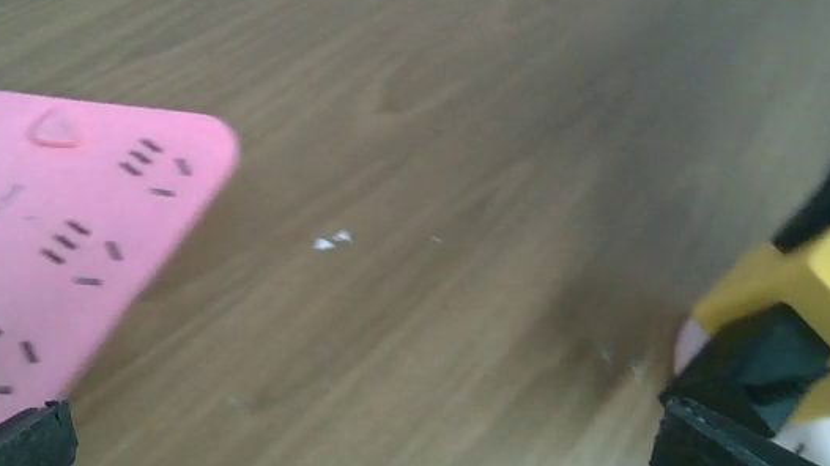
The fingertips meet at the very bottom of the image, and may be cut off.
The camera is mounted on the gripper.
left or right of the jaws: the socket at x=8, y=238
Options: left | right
left

